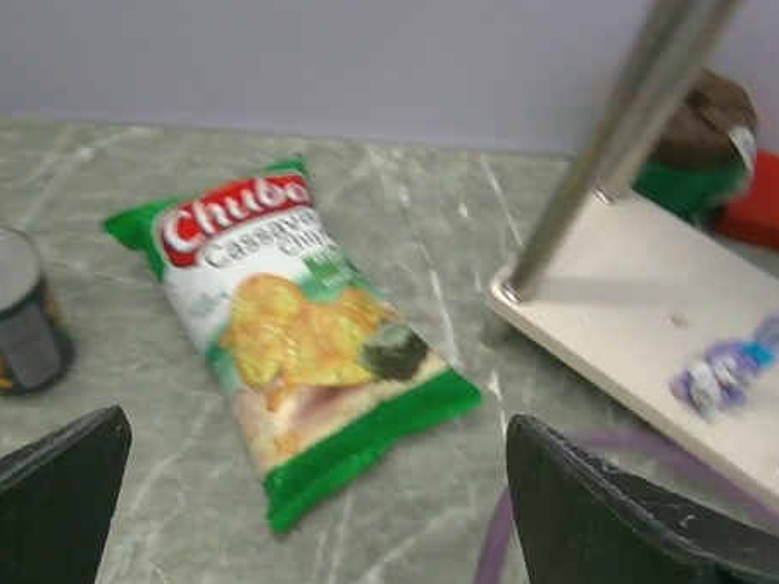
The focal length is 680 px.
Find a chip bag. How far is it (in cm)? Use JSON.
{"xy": [330, 379], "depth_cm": 45.6}
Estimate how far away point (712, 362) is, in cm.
46.0
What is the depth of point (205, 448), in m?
0.494
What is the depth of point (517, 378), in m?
0.561
